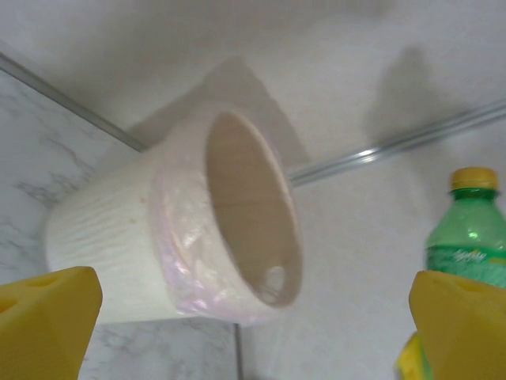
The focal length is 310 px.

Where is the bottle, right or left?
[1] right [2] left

1

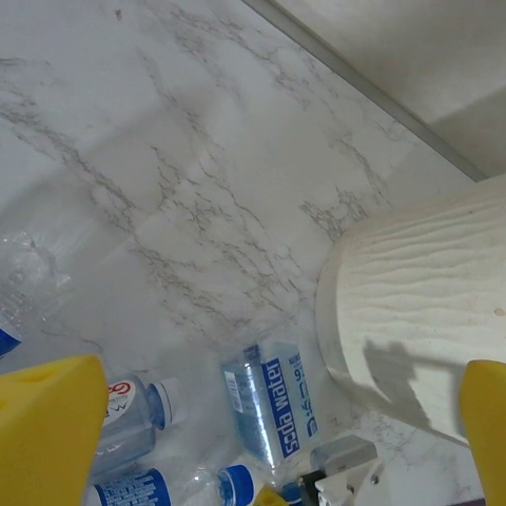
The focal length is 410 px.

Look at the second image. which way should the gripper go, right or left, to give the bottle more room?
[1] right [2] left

1

